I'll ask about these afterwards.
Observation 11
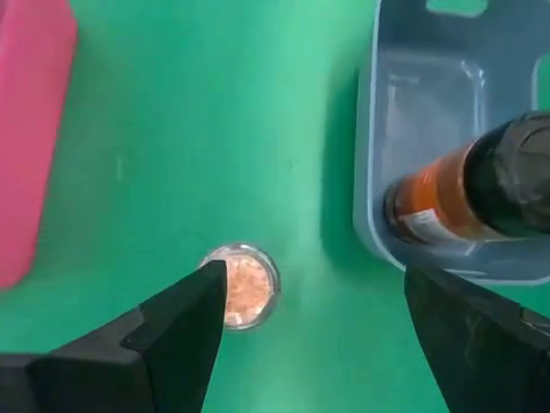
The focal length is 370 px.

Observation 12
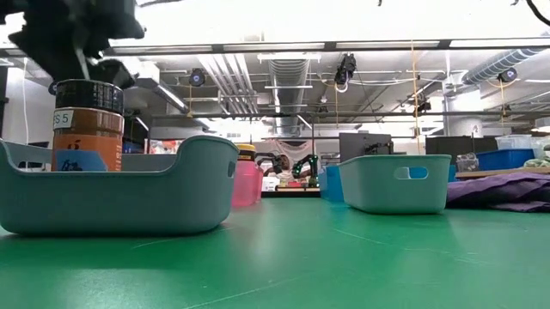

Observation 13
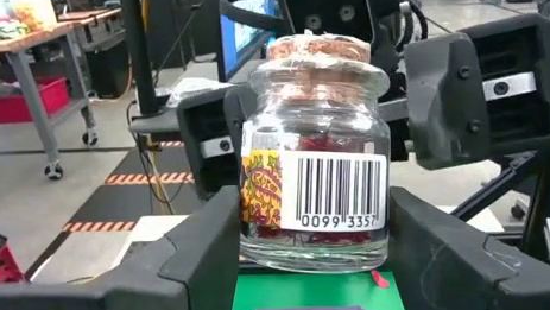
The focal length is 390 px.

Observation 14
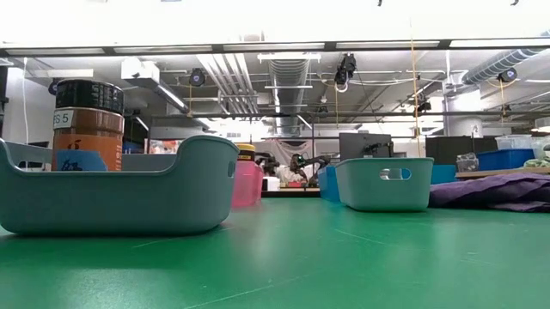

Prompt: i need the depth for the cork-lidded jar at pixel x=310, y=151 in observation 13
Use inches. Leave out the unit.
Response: 3.4

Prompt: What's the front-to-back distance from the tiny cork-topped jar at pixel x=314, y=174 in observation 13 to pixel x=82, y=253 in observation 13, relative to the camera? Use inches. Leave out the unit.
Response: 81.0

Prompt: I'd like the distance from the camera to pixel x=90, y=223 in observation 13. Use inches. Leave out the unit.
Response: 93.9

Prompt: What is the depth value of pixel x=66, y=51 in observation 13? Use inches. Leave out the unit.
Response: 124.0

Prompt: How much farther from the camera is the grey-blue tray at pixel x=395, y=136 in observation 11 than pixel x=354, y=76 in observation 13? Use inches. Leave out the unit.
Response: 5.6

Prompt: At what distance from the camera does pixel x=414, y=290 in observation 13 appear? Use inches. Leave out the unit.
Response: 3.3

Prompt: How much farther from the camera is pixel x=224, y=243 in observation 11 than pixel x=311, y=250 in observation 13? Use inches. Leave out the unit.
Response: 5.3

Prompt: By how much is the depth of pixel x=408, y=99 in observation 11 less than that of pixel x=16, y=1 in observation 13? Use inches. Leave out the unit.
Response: 95.7

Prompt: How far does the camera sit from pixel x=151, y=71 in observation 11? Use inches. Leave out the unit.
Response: 9.2

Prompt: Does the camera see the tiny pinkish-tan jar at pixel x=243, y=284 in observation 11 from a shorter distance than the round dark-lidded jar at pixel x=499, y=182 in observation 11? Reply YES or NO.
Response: NO

